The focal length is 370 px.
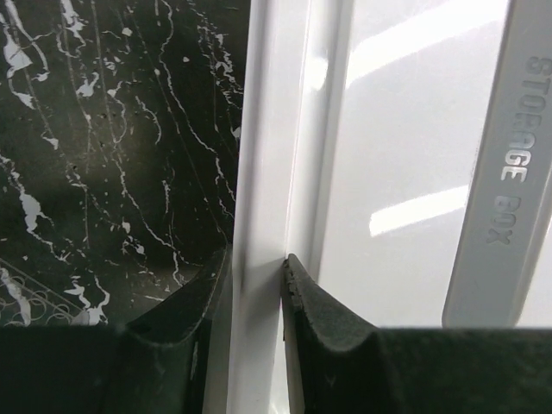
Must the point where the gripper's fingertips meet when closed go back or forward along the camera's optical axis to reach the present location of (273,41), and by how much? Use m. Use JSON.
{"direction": "back", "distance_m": 0.031}

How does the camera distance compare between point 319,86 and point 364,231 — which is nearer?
point 319,86

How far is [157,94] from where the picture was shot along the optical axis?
301mm

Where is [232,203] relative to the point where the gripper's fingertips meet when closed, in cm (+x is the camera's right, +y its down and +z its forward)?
(-3.2, -2.3, 18.9)

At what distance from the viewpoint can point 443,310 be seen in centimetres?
16.8

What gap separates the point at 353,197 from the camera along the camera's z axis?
0.145m

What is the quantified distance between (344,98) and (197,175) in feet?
0.692

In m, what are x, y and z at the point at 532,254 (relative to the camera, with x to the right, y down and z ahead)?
(0.109, 0.020, 0.161)

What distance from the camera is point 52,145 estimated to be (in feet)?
0.886

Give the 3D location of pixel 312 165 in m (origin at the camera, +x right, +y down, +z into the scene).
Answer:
(0.013, -0.015, 0.137)

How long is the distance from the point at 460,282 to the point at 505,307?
2.8 centimetres

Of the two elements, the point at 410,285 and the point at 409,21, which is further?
the point at 410,285

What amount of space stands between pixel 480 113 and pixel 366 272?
0.075 metres

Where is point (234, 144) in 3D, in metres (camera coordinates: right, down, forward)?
(-0.038, -0.056, 0.334)

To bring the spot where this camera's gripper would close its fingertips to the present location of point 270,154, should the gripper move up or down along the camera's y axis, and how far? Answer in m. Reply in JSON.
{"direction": "up", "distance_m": 0.037}

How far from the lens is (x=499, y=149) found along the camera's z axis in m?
0.144

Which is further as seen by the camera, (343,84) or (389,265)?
(389,265)

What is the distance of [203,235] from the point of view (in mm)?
329

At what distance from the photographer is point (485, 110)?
0.456ft

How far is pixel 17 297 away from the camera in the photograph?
266mm

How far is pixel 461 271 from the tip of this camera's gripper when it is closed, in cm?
8.8

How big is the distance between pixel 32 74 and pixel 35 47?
0.020m

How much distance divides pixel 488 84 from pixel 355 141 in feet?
0.170

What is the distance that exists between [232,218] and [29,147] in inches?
6.59

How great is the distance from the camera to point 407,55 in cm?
13.0
